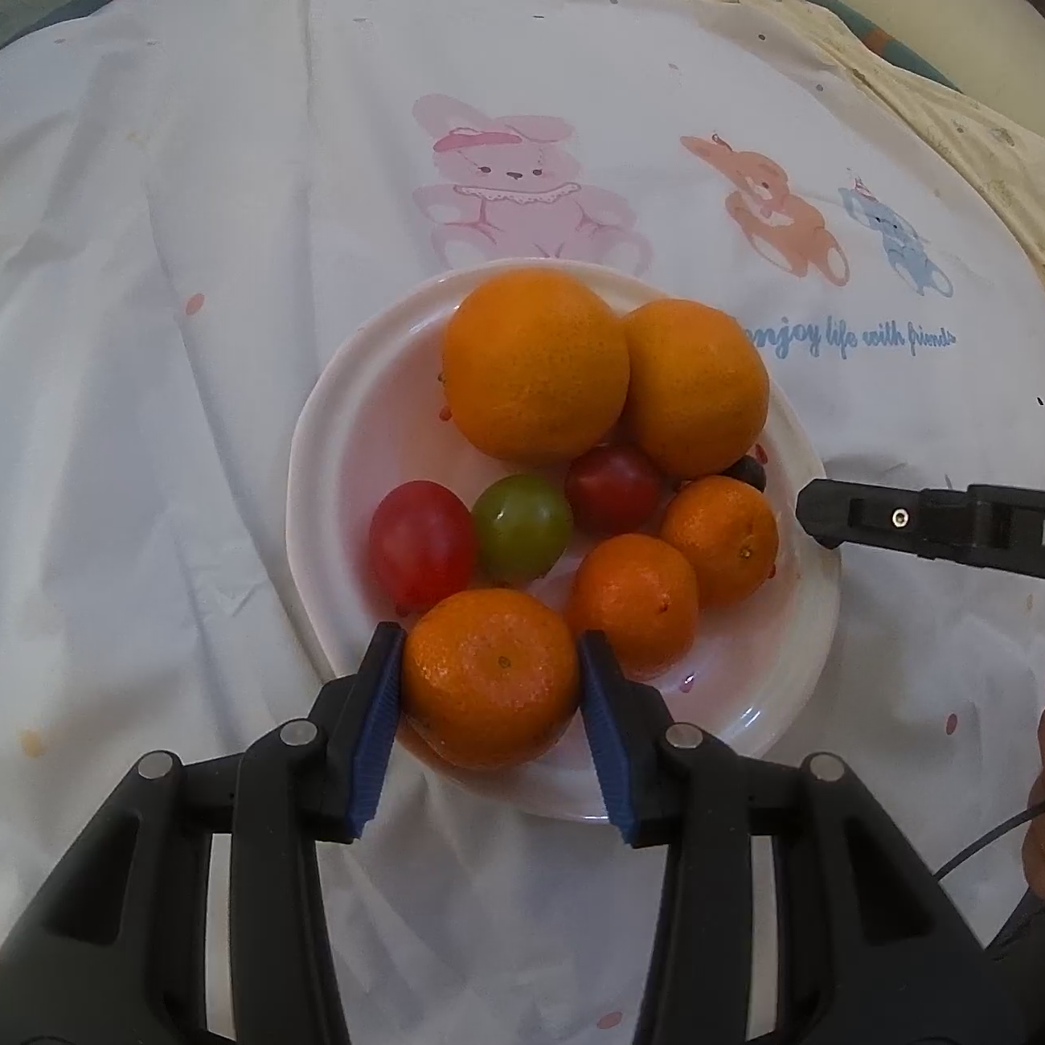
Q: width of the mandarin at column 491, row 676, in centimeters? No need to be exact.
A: About 4 centimeters, judging by the image.
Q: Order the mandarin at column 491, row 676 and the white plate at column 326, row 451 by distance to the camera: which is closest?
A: The mandarin, I think.
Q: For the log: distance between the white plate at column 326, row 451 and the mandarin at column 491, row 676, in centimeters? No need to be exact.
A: I get 8 centimeters.
